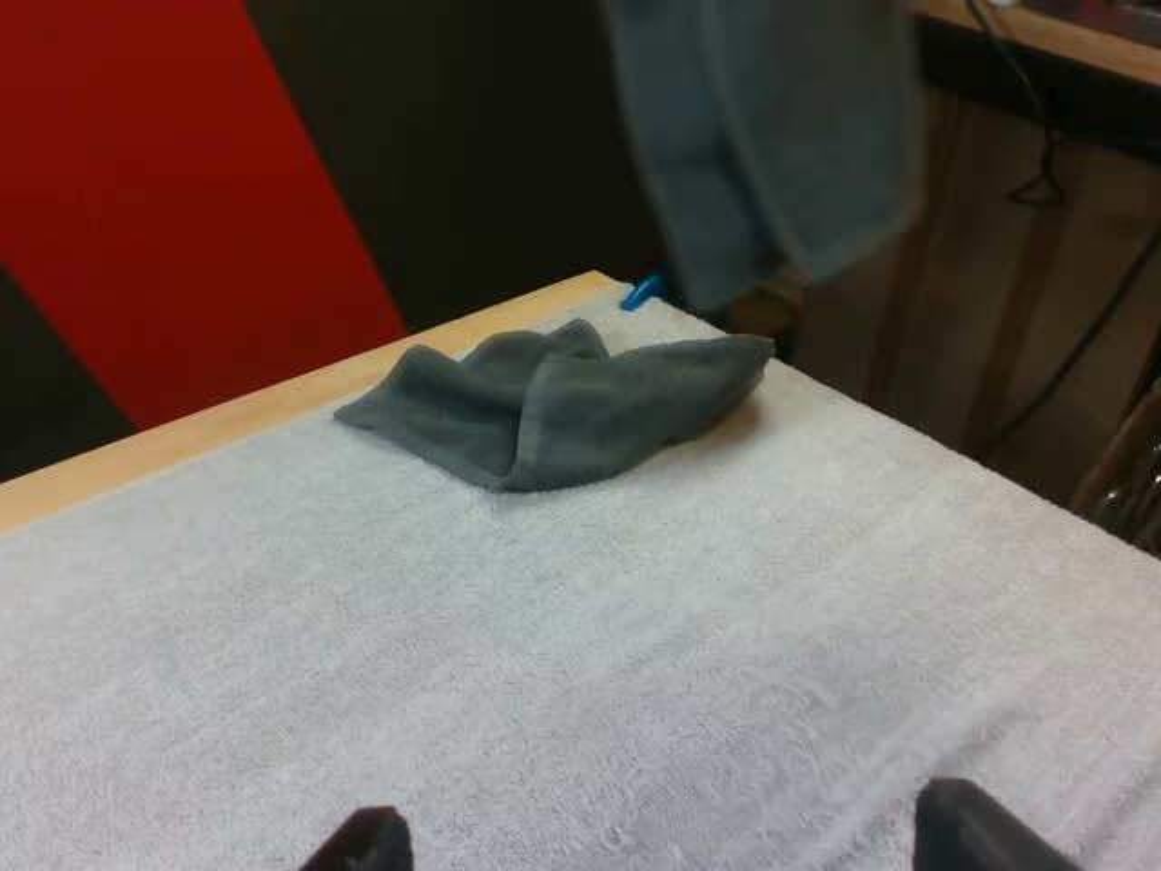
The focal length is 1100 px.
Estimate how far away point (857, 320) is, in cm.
167.8
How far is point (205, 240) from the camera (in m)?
1.096
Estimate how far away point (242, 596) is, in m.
0.575
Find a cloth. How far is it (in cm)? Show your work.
Pixel: (537, 412)
Edge pixels: (381, 435), (761, 372)
Size in pixels = sqrt((761 - 381)^2 + (435 - 372)^2) = 385 px
Actual size: about 24.7 cm
Depth = focal length * actual size / size in pixels = 1100 * 24.7 / 385 = 70.6 cm
